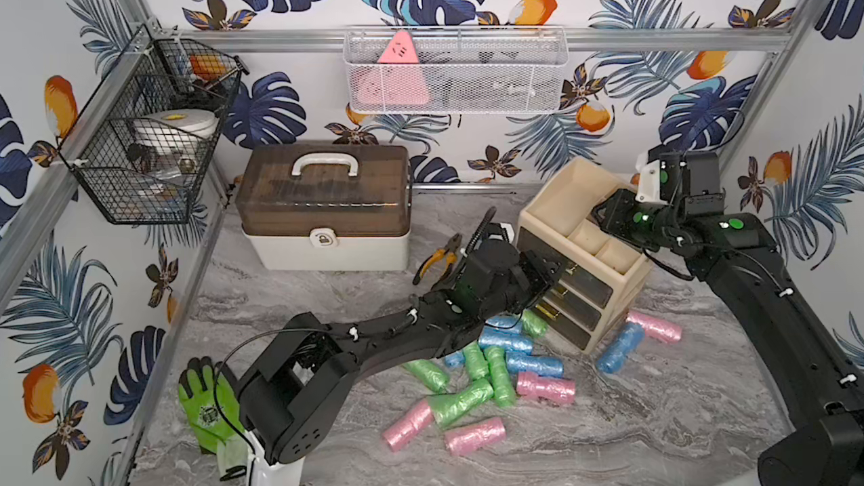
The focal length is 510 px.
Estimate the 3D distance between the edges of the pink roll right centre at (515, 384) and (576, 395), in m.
0.11
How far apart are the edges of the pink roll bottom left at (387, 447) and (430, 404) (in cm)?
9.9
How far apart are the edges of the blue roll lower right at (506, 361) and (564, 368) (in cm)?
10.5
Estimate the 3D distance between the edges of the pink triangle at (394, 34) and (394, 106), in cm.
12.6
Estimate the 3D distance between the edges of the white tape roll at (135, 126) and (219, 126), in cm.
12.2
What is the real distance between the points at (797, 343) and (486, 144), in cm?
83.1
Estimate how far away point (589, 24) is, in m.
0.95
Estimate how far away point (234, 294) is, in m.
1.05
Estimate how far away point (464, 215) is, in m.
1.19
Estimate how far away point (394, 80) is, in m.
0.91
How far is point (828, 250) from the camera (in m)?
0.88
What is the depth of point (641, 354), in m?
0.97
